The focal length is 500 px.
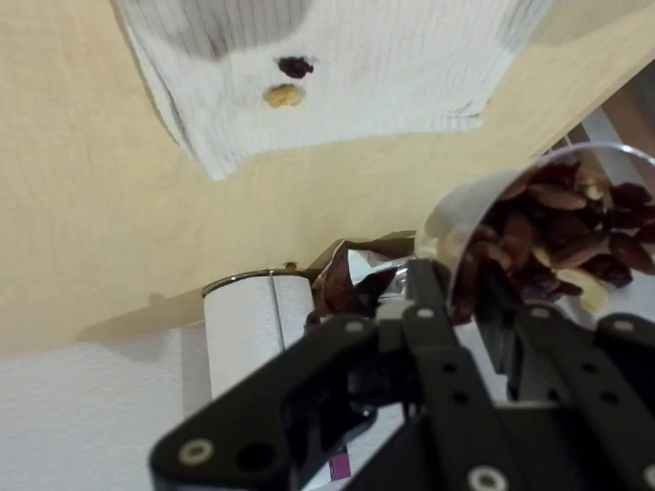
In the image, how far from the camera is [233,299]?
718 millimetres

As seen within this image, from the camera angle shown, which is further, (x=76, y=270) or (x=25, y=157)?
(x=76, y=270)

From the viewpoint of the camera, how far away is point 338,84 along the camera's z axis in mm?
312

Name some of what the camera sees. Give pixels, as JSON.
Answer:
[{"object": "source cup", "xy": [466, 207]}]

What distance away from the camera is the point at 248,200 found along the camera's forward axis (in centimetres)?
48.3

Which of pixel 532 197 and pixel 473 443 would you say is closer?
pixel 473 443

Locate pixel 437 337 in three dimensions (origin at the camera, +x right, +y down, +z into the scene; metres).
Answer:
(0.026, 0.022, 0.115)

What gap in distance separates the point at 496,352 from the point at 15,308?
0.687 metres

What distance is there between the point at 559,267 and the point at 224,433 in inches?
4.41

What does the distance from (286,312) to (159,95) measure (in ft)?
1.510

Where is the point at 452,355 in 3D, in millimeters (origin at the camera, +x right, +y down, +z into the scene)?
(26, 22, 100)

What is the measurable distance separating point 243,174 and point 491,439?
0.376 m

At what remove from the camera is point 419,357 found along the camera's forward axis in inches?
3.93

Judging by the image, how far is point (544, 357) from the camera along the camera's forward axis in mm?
102

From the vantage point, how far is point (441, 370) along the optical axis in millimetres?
95

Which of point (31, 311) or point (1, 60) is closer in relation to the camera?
point (1, 60)

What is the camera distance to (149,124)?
33.9 cm

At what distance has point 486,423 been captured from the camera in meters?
0.079
